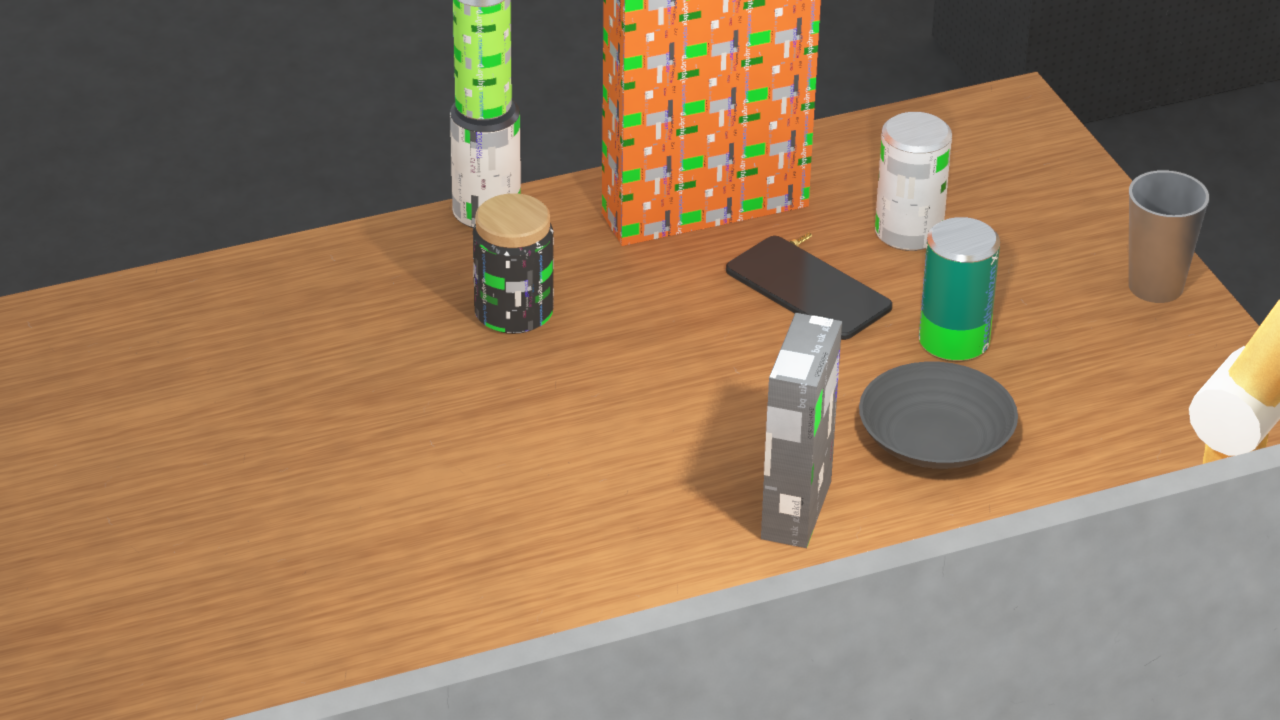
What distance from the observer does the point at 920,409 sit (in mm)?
2974

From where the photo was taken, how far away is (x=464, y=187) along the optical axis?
3.155 meters

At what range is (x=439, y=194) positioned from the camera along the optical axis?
15.153 ft

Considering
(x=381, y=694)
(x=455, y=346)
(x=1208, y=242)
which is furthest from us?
(x=1208, y=242)

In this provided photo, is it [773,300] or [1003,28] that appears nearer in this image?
[773,300]

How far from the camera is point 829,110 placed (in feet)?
15.732

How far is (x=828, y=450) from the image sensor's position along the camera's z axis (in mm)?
2848

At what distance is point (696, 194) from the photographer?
316.0cm

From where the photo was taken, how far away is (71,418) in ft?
9.688

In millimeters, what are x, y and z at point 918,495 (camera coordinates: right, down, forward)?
(244, 119, 2888)

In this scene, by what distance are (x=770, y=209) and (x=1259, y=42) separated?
5.938 feet

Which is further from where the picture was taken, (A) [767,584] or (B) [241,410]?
(B) [241,410]

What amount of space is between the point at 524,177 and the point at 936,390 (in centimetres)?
174.9

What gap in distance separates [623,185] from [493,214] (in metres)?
0.166

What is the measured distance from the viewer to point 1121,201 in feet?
10.615

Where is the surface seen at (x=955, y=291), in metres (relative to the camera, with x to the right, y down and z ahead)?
(0.285, -0.062, 2.980)

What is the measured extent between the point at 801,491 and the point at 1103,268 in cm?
51.0
